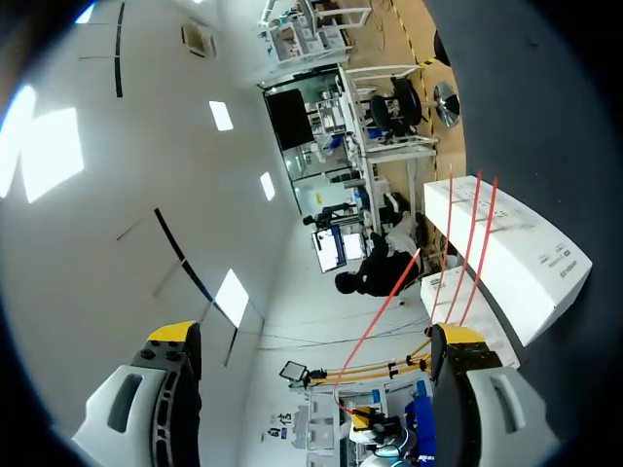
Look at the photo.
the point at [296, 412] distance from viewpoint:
1.7 meters
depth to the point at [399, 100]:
1.3 meters
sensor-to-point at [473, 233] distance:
0.2 meters
